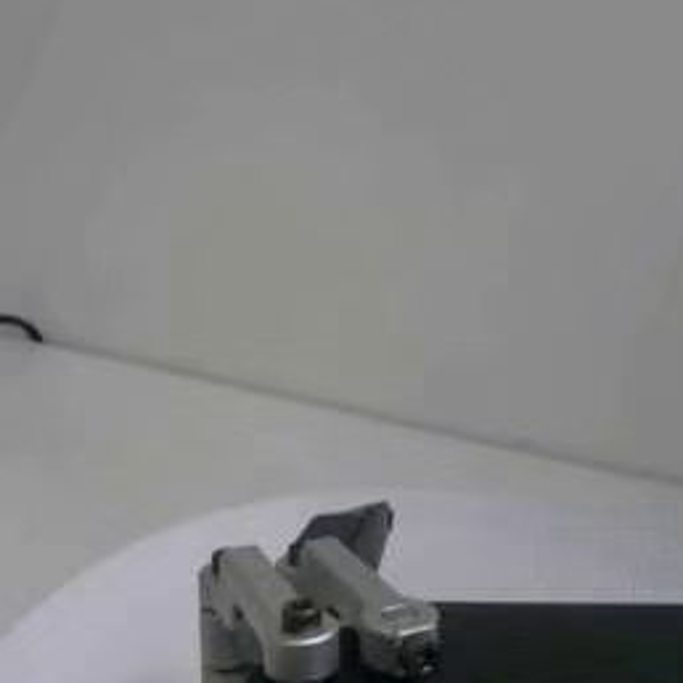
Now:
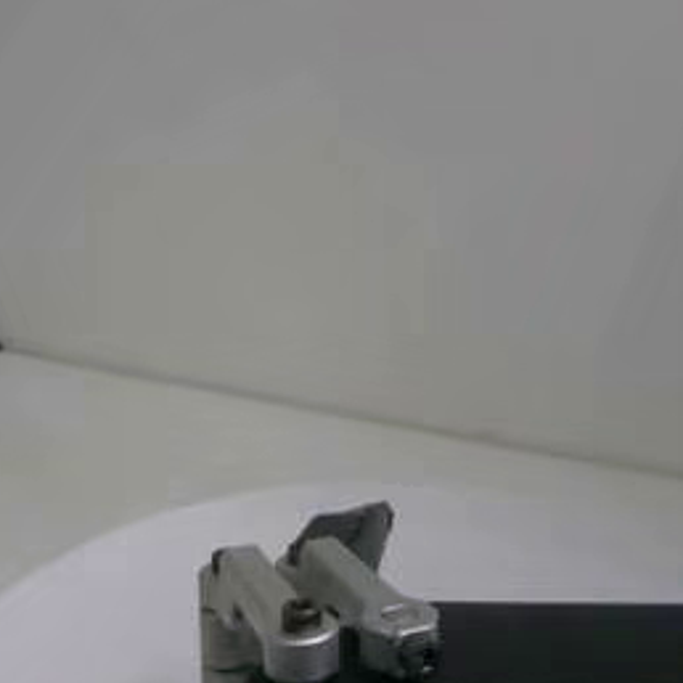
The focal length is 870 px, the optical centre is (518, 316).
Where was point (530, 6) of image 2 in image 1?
[586, 18]
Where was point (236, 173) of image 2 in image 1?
[285, 176]
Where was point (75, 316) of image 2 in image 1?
[118, 313]
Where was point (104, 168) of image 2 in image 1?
[153, 167]
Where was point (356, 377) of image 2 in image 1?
[395, 384]
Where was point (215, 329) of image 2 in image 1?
[257, 331]
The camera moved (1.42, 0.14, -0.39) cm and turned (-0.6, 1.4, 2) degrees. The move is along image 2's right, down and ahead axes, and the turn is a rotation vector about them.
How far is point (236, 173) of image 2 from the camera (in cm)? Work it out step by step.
In image 1: (285, 176)
Lens distortion: small
Without the rotation = (285, 176) rotated by (0.6, -1.4, -2) degrees = (257, 174)
Disparity in x = 257 - 236 = 21 px
Pixels from centre = 257 - 518 = -261 px
Depth = (focal length * move right - pixels from centre * move ahead) / disparity = (870 * 1.42 - (-261) * (-0.39)) / 21 = (1235.4 - 101.79) / 21 = 1133.61 / 21 = 54.0 cm
